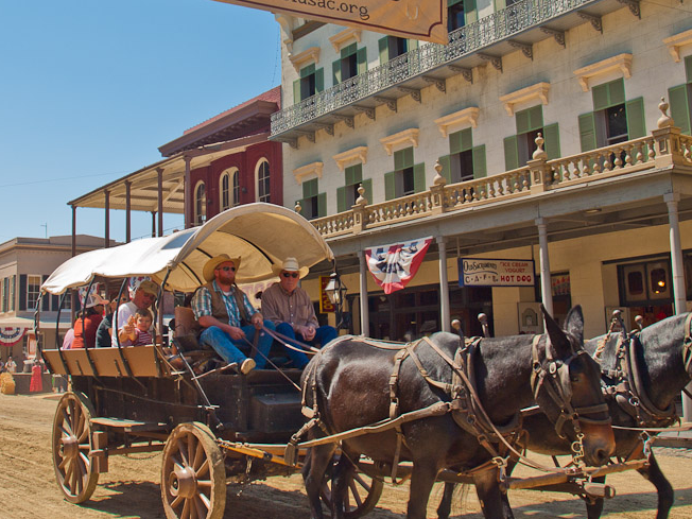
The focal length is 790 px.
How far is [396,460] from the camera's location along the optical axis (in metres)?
5.61

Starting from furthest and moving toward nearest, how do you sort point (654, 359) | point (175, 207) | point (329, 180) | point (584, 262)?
point (175, 207)
point (329, 180)
point (584, 262)
point (654, 359)

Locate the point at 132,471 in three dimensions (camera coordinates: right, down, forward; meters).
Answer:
(-2.73, 2.70, 10.09)

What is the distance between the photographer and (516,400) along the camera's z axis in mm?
5103

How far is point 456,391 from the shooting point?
17.0 feet

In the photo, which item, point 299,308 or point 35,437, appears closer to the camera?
point 299,308

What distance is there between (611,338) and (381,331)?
2032cm

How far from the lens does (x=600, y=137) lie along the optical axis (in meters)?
18.9

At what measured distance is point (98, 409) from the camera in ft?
28.6

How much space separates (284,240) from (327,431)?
8.82ft

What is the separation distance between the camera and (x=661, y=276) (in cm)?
1876

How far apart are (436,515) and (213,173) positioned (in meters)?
25.1

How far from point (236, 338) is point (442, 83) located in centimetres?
1709

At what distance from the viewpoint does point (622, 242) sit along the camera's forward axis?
19275 mm

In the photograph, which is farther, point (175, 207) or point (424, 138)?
point (175, 207)

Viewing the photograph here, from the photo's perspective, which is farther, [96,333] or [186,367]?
[96,333]

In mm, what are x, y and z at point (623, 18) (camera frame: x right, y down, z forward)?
(6417, -5588, 18385)

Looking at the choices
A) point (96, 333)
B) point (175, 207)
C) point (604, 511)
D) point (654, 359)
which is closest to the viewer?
point (654, 359)

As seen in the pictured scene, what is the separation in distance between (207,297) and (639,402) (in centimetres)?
372

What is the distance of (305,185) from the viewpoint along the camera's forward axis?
1074 inches

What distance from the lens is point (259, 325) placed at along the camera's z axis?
712 centimetres

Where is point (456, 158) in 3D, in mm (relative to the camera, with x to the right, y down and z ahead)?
(3126, -2861, 22415)

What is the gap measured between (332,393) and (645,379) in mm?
2281
